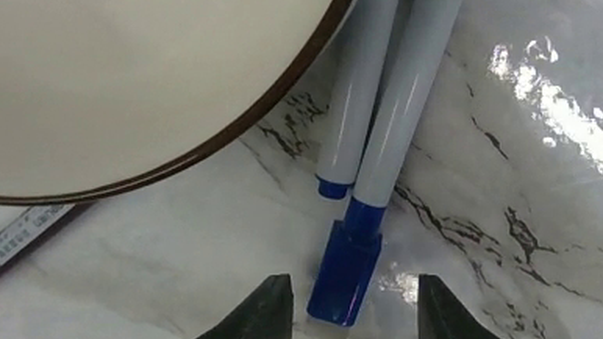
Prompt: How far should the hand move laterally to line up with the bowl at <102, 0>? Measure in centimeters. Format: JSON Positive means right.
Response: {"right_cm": -5.2}

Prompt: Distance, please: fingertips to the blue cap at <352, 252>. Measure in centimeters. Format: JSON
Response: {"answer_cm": 0.9}

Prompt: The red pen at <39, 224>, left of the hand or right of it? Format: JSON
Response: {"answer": "left"}

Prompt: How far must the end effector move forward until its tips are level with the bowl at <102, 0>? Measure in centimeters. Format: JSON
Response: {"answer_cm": 3.6}

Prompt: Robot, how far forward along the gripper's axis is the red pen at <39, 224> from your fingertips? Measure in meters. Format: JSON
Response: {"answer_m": 0.015}

